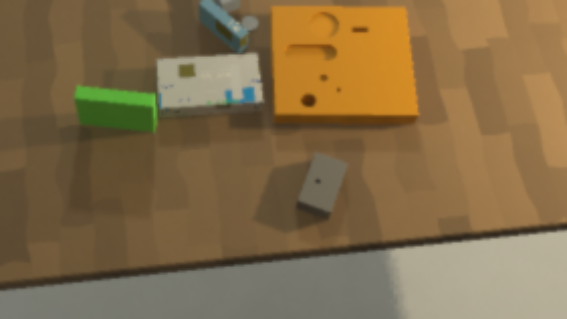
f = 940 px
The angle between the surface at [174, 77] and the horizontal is 0 deg.
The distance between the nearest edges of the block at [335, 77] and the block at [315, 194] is 2 in.
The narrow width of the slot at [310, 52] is 1 in.
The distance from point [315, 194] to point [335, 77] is 6 in.
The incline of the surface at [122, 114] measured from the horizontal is 89 deg.
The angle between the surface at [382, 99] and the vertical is 90 deg.
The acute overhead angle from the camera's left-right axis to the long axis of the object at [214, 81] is 7 deg.
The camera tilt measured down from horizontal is 66 deg.
